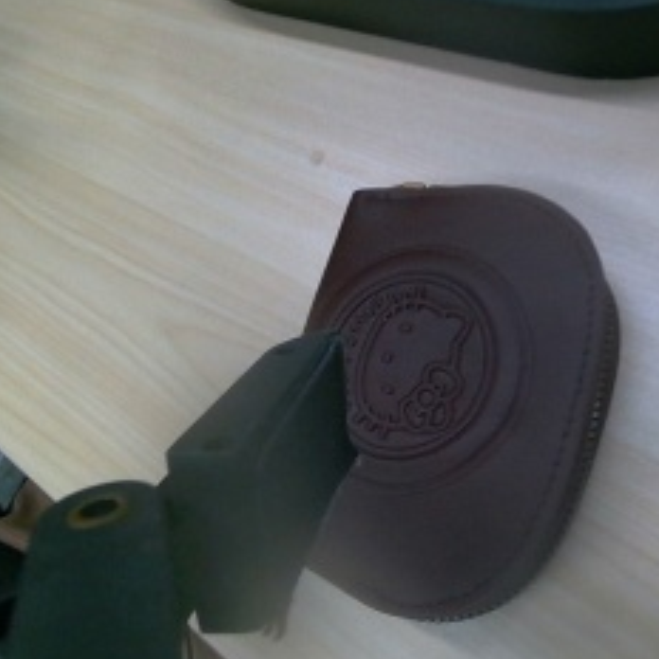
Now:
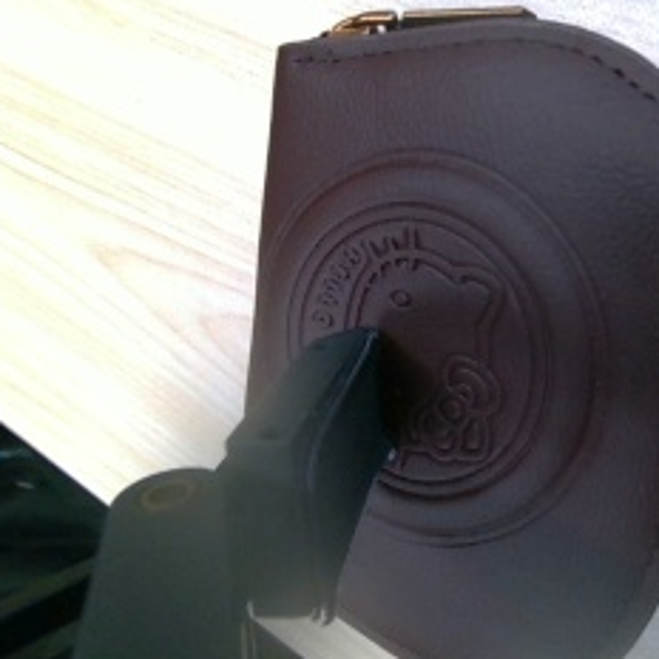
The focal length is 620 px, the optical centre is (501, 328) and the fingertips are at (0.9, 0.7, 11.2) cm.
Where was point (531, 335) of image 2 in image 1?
[485, 348]
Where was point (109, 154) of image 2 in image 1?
[199, 262]
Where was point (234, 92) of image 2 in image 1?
[309, 230]
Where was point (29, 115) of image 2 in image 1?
[144, 234]
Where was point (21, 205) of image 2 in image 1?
[111, 293]
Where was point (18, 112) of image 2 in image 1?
[136, 231]
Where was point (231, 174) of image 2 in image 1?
[292, 279]
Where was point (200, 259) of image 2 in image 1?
[247, 333]
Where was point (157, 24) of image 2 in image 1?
[263, 185]
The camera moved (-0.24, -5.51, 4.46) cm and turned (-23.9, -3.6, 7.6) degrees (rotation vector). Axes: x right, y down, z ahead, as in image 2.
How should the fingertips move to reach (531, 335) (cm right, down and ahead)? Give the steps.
Same point in image 1: (485, 348)
Lens distortion: small
Corrected for the turn = (485, 348) rotated by (23.9, 3.6, -7.6) degrees = (509, 77)
Parallax in y = 77 − 335 = -258 px
Pixels from centre = 77 − 328 = -251 px
Depth = (focal length × move down − pixels from centre × move ahead) ÷ parallax = (620 × (-5.51) − (-251) × 4.46) ÷ (-258) = (-3416.2 − (-1119.46)) ÷ (-258) = -2296.74 ÷ (-258) = 8.9 cm
Right of the camera = (x − centre x) × depth ÷ focal length = (531 − 501) × 8.9 ÷ 620 = 0.4 cm
Down from the camera = (y − centre y) × depth ÷ focal length = (335 − 328) × 8.9 ÷ 620 = 0.1 cm
Offset = (right, down, depth) − fingertips = (0.4, 0.1, 8.9) − (0.9, 0.7, 11.2) = (-0.5, -0.6, -2.3) cm
If I closed now, would that point be between the fingertips? maybe
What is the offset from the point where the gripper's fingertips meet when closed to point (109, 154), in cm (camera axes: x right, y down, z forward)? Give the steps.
Same point in image 1: (199, 262)
Lens distortion: small
Corrected for the turn = (199, 262) rotated by (23.9, 3.6, -7.6) degrees = (186, 24)
Parallax in y = 24 − 154 = -130 px
Pixels from centre = 24 − 328 = -304 px
Depth = (focal length × move down − pixels from centre × move ahead) ÷ parallax = (620 × (-5.51) − (-304) × 4.46) ÷ (-130) = (-3416.2 − (-1355.84)) ÷ (-130) = -2060.36 ÷ (-130) = 15.8 cm
Right of the camera = (x − centre x) × depth ÷ focal length = (109 − 501) × 15.8 ÷ 620 = -10.0 cm
Down from the camera = (y − centre y) × depth ÷ focal length = (154 − 328) × 15.8 ÷ 620 = -4.4 cm
Offset = (right, down, depth) − fingertips = (-10.0, -4.4, 15.8) − (0.9, 0.7, 11.2) = (-10.9, -5.1, 4.6) cm
If I closed now, would that point be between the fingertips? no
